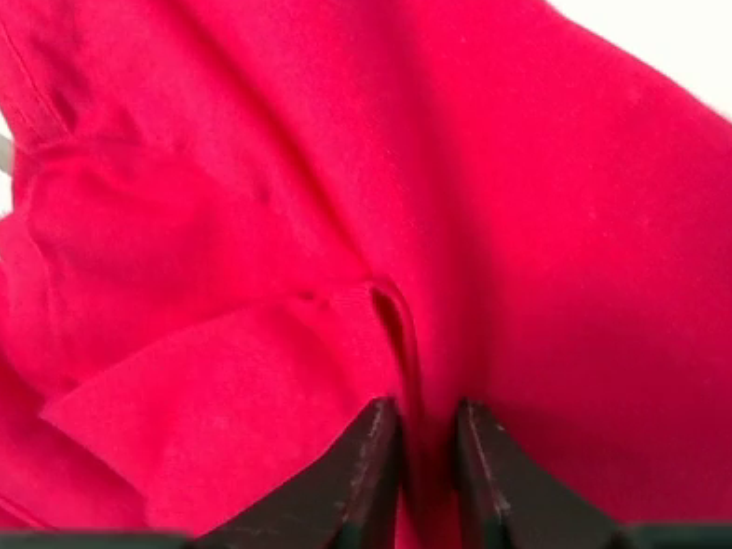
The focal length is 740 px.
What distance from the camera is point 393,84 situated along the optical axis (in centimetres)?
13.6

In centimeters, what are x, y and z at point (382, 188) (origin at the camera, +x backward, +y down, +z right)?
(-13.6, -1.6, 0.3)

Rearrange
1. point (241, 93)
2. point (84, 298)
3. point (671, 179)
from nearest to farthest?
point (671, 179), point (241, 93), point (84, 298)

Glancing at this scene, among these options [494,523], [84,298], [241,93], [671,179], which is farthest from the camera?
[84,298]

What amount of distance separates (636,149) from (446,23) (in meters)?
0.042

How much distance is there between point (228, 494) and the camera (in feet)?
0.526

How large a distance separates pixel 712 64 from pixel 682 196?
0.083 ft

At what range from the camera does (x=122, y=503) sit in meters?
0.180

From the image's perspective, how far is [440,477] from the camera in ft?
0.452

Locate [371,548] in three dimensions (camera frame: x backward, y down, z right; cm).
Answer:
(-9.2, 3.5, 0.1)

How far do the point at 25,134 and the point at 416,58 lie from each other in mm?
99

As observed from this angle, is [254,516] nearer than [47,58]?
Yes

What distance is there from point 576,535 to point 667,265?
0.066 m

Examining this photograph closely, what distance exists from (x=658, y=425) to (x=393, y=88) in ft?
0.256

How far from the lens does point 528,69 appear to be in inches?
5.24

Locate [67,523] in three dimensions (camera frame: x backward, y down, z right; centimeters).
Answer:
(-18.4, 6.2, -7.3)

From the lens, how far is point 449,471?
13.7cm

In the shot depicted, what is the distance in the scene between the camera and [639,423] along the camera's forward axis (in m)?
0.129

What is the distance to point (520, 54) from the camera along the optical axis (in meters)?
0.134

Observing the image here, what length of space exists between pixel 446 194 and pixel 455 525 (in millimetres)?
63

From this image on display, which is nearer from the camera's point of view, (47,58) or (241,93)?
(241,93)

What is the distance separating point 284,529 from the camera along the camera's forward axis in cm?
7.9
